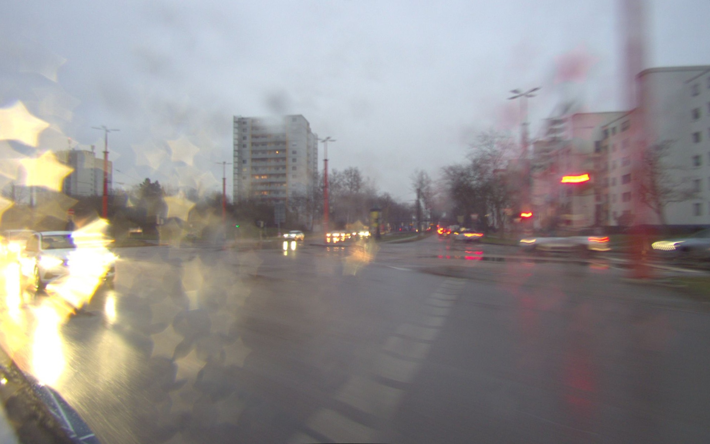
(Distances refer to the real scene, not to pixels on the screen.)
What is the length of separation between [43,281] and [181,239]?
240ft

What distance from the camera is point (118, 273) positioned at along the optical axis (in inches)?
520

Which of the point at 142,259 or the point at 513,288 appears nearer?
the point at 513,288

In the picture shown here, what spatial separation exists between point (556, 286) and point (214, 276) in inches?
387

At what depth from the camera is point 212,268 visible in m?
14.4

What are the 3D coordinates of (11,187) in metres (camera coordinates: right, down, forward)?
(-47.77, -4.53, 52.19)

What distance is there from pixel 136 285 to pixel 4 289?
11.2 ft

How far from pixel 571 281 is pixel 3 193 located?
68389 millimetres

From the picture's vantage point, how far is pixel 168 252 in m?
26.7

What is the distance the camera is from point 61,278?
34.1 feet

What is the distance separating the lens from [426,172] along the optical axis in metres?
68.8

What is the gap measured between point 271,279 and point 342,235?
58.6 metres

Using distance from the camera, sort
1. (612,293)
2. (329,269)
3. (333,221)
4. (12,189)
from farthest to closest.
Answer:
1. (12,189)
2. (333,221)
3. (329,269)
4. (612,293)

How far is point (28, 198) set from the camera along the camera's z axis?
52.3 meters

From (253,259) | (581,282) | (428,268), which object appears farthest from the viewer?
(253,259)

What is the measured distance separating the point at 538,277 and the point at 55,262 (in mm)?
13623

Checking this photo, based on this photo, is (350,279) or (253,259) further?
(253,259)

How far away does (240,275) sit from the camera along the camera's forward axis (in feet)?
39.4

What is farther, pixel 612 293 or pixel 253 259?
pixel 253 259

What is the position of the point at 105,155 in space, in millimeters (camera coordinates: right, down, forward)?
(-26678, -6959, 40350)

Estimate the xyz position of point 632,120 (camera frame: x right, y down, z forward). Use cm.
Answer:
(708, -243, 924)

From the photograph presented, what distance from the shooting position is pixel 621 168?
59.4 m

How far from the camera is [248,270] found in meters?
13.9
